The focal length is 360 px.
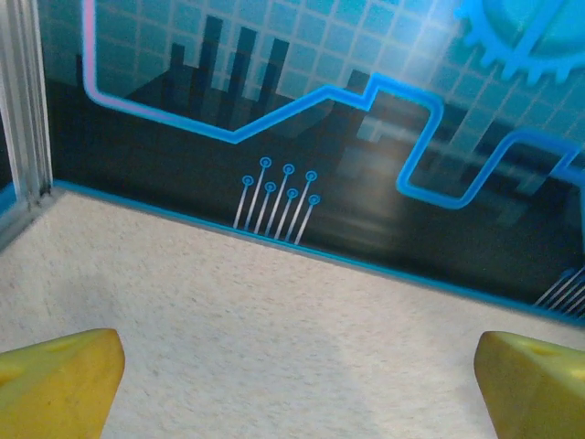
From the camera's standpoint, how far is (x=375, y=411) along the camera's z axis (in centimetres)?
41.3

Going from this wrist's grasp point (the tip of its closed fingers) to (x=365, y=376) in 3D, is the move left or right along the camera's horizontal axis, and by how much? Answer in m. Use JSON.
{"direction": "right", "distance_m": 0.090}

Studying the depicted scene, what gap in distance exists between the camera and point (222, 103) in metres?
0.493

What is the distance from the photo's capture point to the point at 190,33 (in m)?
0.443

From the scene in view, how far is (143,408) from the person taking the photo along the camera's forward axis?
0.341m

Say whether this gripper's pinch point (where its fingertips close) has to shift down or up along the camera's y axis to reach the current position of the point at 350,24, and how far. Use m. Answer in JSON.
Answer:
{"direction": "up", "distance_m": 0.273}

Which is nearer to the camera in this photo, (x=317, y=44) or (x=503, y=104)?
(x=317, y=44)

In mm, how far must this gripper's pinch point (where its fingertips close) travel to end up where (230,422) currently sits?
319

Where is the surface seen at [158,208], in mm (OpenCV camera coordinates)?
(-220, -17, 584)

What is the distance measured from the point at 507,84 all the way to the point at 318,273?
376 mm

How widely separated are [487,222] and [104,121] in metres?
0.626

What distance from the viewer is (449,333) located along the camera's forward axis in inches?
21.86

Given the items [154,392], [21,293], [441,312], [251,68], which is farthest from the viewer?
[441,312]

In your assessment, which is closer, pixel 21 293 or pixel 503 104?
pixel 21 293

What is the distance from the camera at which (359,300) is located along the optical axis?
55.0cm

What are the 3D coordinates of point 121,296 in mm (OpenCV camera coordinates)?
(-207, 94, 428)

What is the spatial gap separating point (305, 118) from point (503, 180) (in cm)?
32.5

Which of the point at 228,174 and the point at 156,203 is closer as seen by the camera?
the point at 228,174

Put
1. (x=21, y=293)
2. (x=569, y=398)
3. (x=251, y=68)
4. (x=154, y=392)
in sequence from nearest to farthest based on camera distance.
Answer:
1. (x=569, y=398)
2. (x=154, y=392)
3. (x=21, y=293)
4. (x=251, y=68)

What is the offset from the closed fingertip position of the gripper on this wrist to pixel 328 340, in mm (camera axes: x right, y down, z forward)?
(47, 127, 379)

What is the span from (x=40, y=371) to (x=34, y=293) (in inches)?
16.29

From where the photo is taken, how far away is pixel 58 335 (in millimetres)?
370

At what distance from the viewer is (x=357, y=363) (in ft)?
1.502

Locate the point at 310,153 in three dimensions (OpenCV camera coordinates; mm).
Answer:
(27, -98, 533)

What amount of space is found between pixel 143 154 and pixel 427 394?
0.524 meters

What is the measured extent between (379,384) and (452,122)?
36.8 cm

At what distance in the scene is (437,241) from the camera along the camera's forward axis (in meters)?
0.622
